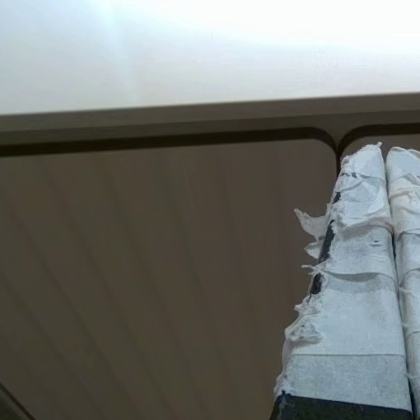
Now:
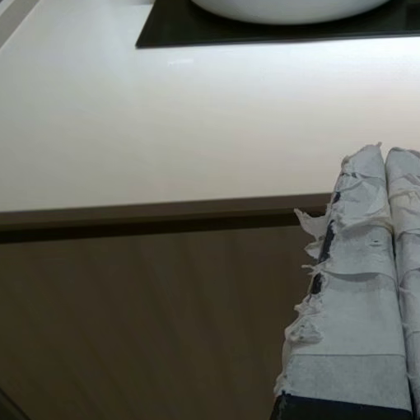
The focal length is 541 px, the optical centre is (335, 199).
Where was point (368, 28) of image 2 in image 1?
out of view
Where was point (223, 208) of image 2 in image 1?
[203, 115]
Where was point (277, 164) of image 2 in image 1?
[266, 71]
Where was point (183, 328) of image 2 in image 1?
[163, 269]
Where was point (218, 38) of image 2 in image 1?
out of view
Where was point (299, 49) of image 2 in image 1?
out of view
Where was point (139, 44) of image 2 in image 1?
out of view
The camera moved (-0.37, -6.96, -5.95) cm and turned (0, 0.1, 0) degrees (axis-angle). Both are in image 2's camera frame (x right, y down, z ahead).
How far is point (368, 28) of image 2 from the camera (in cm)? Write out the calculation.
In image 1: out of view, so can't triangulate
Depth ≈ 67.6 cm
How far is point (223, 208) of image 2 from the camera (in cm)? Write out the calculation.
In image 1: (203, 115)
Lens distortion: small
With the camera's turn undone = (203, 115) rotated by (0, -0.1, 0) degrees = (202, 115)
Disparity in y = 115 − 208 = -93 px
Pixels from centre = 115 − 199 = -84 px
Depth = (focal length × move down − pixels from centre × move ahead) ÷ disparity = (541 × (-6.96) − (-84) × (-5.95)) ÷ (-93) = (-3765.36 − 499.8) ÷ (-93) = -4265.16 ÷ (-93) = 45.9 cm
